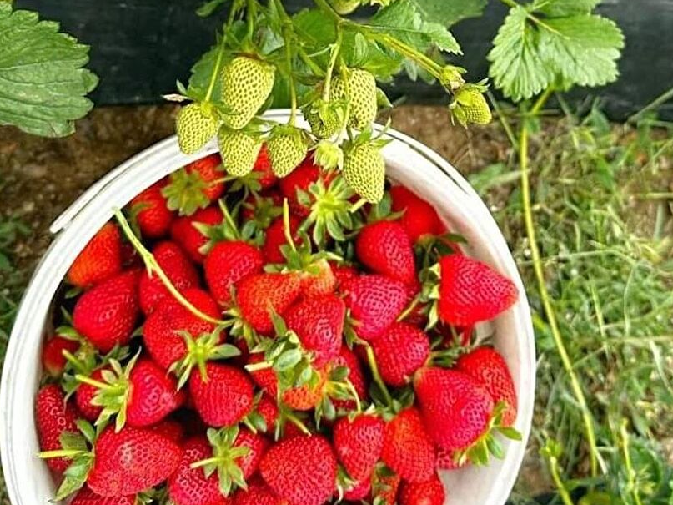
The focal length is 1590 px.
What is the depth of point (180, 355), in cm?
74.3
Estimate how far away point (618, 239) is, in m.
0.954
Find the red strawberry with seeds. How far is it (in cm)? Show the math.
Location: (132, 461)
Opposite edges: (88, 473), (180, 448)
Apparent size = √((180 - 88)² + (473 - 448)²) = 95 px
True size ≈ 4.4 cm
Distance from the camera = focal length · true size / apparent size = 1590 · 4.4 / 95 = 73.6 cm
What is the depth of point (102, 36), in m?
0.847
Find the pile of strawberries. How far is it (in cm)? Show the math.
Location: (268, 372)
Opposite edges: (37, 414), (513, 304)
Apparent size = √((513 - 37)² + (414 - 304)²) = 489 px
True size ≈ 23.4 cm
Distance from the camera = focal length · true size / apparent size = 1590 · 23.4 / 489 = 76.1 cm
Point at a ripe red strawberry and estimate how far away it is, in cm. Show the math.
Location: (453, 407)
Opposite edges: (427, 367), (474, 441)
Apparent size = √((474 - 427)² + (441 - 367)²) = 88 px
True size ≈ 4.2 cm
Distance from the camera = focal length · true size / apparent size = 1590 · 4.2 / 88 = 75.9 cm
